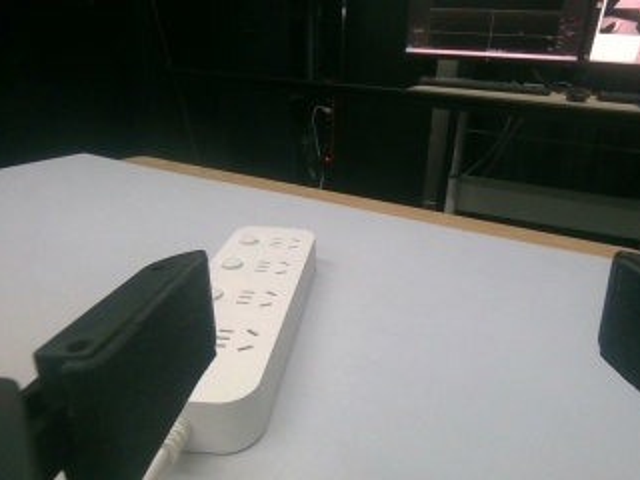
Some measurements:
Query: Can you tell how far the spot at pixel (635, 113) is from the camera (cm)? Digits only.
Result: 100.9
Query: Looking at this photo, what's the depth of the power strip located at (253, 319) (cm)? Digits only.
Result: 25.7
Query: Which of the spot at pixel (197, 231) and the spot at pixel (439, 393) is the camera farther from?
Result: spot at pixel (197, 231)
